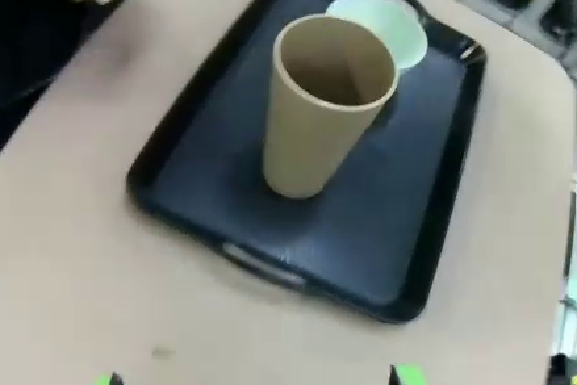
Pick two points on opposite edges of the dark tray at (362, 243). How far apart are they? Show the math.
Real span ~ 29.1 cm
Edge pixels: (205, 61), (454, 203)
Apparent span = sqrt((454 - 205)**2 + (203 - 61)**2) = 287 px
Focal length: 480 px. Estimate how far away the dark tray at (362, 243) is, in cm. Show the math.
Distance = focal length * real span / apparent span = 480 * 29.1 / 287 = 48.7 cm
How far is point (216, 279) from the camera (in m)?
0.42
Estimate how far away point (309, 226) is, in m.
0.44
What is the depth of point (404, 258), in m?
0.45
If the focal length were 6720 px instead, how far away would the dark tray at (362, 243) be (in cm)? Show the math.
Distance = focal length * real span / apparent span = 6720 * 29.1 / 287 = 681.4 cm
